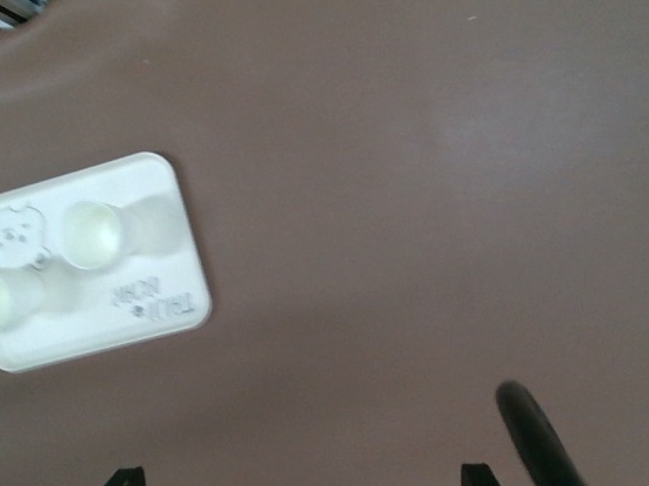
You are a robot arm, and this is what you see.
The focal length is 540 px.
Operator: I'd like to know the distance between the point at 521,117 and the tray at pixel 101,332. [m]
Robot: That's roughly 0.574 meters.
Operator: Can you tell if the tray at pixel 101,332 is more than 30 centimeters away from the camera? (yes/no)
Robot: yes
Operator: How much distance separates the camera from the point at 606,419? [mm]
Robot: Depth: 613 millimeters.
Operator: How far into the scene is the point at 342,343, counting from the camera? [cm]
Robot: Around 64.8 centimeters.
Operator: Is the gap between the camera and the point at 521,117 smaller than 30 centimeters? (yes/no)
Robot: no
